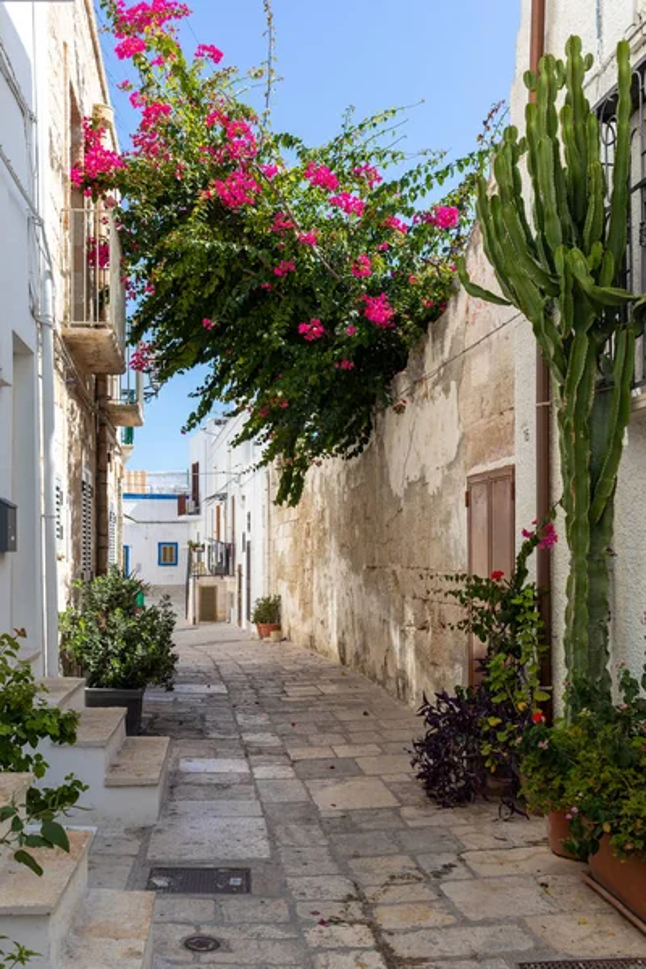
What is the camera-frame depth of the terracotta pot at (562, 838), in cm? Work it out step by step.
Opposite edges: (556, 810), (566, 859)
Physical span parallel to the image plane: about 21.7 cm
Span in the image = sqrt((566 - 556)^2 + (859 - 810)^2) = 50 px
Focal length: about 1000 px
Distance = focal length * physical span / span in the image = 1000 * 21.7 / 50 = 434.0 cm
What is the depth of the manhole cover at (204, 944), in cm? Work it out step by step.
Opposite edges: (183, 943), (220, 943)
Physical span parallel to the image plane: about 12.9 cm
Span in the image = 220 - 183 = 37 px
Distance = focal length * physical span / span in the image = 1000 * 12.9 / 37 = 348.6 cm
